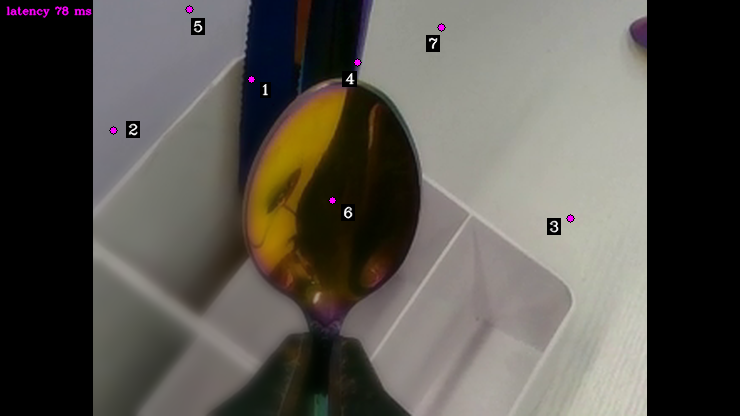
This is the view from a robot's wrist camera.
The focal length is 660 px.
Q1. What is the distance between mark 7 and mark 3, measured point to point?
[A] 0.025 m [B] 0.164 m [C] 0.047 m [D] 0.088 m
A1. [B] 0.164 m

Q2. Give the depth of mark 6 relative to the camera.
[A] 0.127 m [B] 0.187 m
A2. [A] 0.127 m

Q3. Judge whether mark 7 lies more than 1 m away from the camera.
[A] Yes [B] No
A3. [B] No

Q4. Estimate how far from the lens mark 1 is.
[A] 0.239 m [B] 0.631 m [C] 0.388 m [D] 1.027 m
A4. [A] 0.239 m

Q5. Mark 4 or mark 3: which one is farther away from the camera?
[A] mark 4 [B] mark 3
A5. [B] mark 3

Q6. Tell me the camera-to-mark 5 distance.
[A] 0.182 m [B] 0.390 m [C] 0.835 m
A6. [B] 0.390 m

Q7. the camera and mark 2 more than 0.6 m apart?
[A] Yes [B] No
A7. [B] No

